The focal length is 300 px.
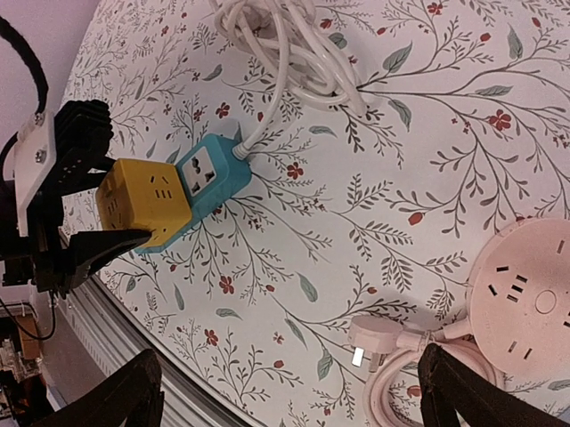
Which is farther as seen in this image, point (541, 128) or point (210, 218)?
point (210, 218)

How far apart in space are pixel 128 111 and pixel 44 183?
293 millimetres

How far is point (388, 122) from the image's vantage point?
208 mm

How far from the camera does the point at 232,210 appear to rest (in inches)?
10.81

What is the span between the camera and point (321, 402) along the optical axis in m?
0.225

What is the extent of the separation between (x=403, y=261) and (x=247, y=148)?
15.4cm

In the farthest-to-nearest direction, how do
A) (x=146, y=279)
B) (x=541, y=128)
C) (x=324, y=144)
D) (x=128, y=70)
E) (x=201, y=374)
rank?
(x=128, y=70), (x=146, y=279), (x=201, y=374), (x=324, y=144), (x=541, y=128)

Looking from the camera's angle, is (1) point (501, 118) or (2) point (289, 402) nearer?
(1) point (501, 118)

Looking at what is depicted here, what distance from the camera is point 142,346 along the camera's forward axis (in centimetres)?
34.8

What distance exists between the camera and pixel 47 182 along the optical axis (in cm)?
12.9

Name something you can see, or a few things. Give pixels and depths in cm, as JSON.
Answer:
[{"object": "pink round socket", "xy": [525, 307], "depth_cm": 13.4}, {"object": "white plug", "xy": [369, 342], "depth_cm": 17.5}]

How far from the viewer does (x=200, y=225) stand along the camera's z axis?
293 mm

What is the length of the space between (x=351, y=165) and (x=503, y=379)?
19.9 cm

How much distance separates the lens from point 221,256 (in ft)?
0.917

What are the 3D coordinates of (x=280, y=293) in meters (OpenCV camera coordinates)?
(-0.005, 0.067, 0.247)

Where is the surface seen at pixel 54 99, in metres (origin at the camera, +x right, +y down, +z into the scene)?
(-0.570, -0.278, 0.562)

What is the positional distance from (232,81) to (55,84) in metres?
0.606

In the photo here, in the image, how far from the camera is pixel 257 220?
26.1 cm
